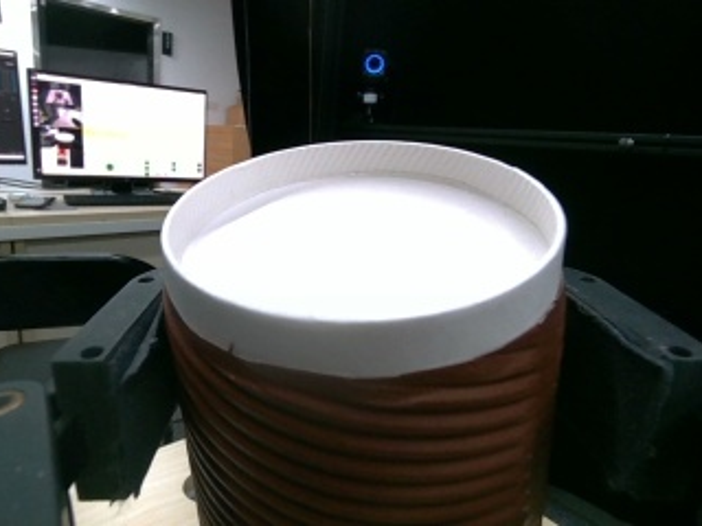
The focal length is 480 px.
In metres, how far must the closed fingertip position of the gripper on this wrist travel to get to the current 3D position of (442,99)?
1.352

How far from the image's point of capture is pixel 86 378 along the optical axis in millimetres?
63

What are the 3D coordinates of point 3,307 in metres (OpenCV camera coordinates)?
(-0.671, 0.087, 0.864)

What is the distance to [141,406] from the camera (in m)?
0.072

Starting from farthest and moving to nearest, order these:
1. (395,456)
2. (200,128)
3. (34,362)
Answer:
1. (200,128)
2. (34,362)
3. (395,456)

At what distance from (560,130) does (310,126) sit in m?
0.724

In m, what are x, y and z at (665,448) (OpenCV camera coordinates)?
(0.045, 0.027, 0.071)

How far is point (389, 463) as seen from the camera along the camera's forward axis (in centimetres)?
6.2

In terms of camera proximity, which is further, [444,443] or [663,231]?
[663,231]

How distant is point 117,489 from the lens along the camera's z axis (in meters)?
0.067

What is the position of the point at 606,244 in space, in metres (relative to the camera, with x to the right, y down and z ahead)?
(0.570, -0.042, 1.110)

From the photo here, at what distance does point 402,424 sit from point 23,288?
3.307 feet

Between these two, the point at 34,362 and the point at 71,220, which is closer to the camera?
the point at 34,362

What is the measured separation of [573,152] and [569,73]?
175 millimetres

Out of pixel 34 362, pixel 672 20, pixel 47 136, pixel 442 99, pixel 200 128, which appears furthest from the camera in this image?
pixel 200 128

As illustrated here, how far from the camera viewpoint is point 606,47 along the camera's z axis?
3.400 ft

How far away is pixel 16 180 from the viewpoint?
1.628 m

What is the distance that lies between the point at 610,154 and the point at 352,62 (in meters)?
0.841

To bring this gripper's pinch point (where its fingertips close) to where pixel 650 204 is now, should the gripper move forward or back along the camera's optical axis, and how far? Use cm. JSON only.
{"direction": "forward", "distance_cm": 92.3}

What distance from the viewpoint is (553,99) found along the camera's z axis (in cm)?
113.3

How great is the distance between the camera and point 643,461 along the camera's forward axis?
0.237 ft

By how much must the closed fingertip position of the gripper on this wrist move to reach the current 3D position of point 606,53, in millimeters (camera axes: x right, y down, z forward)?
(534, -448, 925)

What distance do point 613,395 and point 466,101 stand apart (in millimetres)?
1332

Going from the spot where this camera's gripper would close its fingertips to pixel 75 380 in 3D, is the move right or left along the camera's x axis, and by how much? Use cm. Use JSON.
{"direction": "left", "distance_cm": 3.9}

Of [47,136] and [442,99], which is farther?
[47,136]

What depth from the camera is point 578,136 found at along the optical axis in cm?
109.5

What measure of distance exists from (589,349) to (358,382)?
1.75 inches
